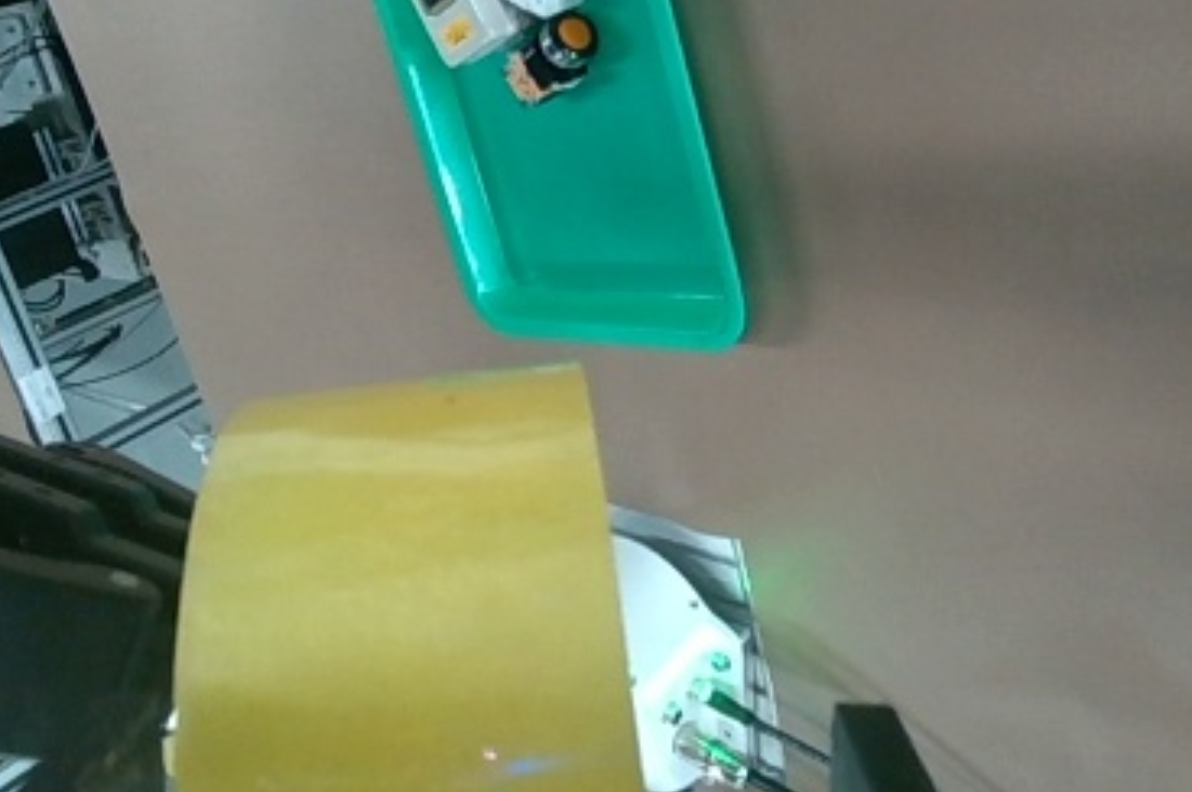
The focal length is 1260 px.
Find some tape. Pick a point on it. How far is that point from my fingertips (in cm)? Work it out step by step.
Where the fingertips would meet: pixel (506, 741), depth ≈ 16.4 cm
Tape: pixel (423, 751), depth ≈ 13.4 cm
Ahead = object depth - fingertip depth = 13.4 - 16.4 = -3.0 cm
Right of the fingertips ≈ -0.7 cm
Down from the fingertips ≈ -1.0 cm
Distance = sqrt(ahead^2 + right^2 + down^2) = sqrt((-3.0)^2 + (-0.7)^2 + (-1.0)^2) = 3.2 cm
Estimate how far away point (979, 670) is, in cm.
79.9
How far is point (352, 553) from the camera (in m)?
0.145
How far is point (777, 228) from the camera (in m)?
0.763
